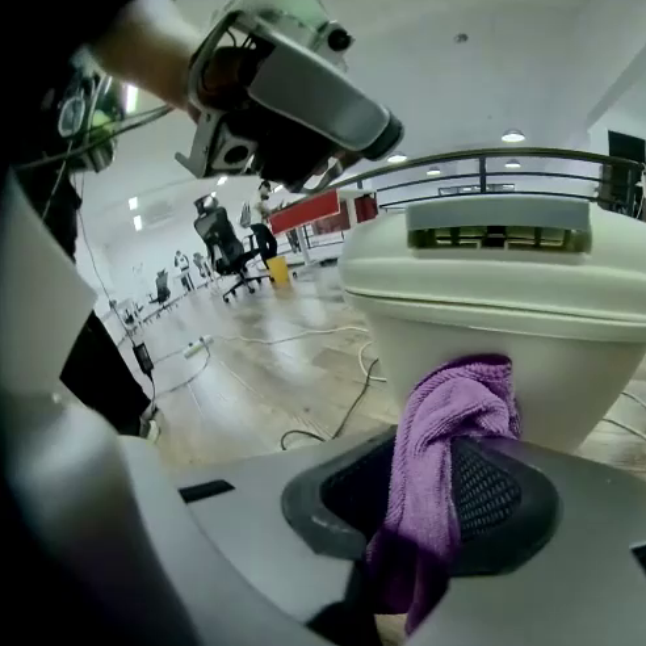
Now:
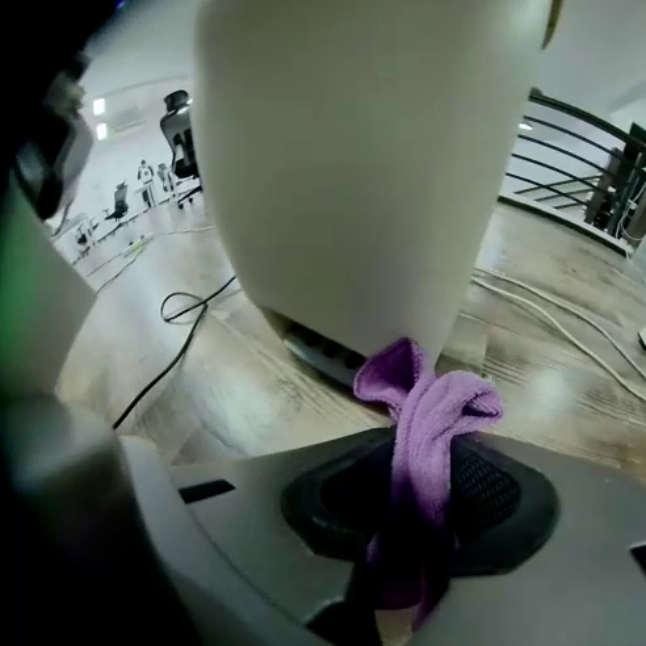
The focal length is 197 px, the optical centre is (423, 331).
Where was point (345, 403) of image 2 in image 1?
hidden
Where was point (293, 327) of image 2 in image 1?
hidden
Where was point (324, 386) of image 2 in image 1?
hidden
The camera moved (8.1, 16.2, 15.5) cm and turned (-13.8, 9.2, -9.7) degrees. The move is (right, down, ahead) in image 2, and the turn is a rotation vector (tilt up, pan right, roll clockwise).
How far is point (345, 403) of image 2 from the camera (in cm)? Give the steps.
In image 1: hidden, so can't triangulate
Depth by eye ≈ 18.5 cm
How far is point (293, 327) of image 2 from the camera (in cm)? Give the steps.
In image 1: hidden, so can't triangulate
Depth by eye ≈ 19.2 cm
